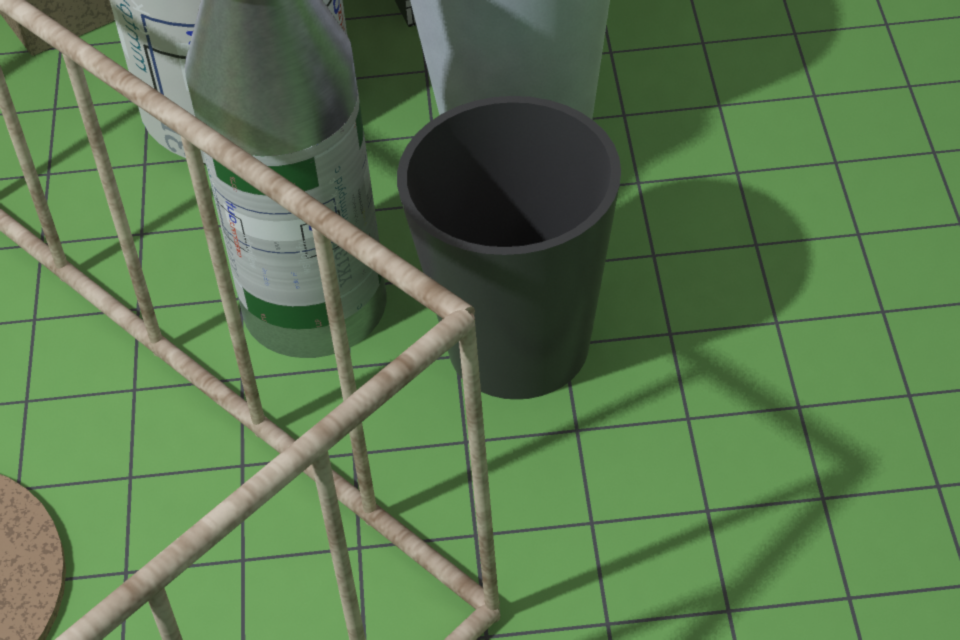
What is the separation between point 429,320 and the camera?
1.976 feet

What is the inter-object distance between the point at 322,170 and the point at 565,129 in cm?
7.7

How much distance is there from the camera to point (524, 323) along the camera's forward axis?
541mm

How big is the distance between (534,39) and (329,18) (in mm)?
90

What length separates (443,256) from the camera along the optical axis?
20.58 inches

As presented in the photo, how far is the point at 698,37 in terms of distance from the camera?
0.69 meters

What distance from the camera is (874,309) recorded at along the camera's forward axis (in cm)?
59.5

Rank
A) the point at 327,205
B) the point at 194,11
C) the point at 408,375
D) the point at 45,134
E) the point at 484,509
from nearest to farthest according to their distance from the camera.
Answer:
1. the point at 408,375
2. the point at 484,509
3. the point at 327,205
4. the point at 194,11
5. the point at 45,134

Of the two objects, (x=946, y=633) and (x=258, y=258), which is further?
(x=258, y=258)

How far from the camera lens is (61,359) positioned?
0.60m

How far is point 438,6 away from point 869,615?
0.772 ft

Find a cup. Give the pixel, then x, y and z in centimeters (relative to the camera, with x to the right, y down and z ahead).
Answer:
[514,200], at (1.1, -3.9, 57.8)

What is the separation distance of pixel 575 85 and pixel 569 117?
67 mm

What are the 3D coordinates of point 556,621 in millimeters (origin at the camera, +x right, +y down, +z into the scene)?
(23, 89, 524)

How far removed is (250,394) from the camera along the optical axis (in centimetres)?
55.7

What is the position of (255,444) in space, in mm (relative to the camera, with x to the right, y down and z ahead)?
(-72, 40, 572)

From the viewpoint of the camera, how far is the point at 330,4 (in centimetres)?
62.6
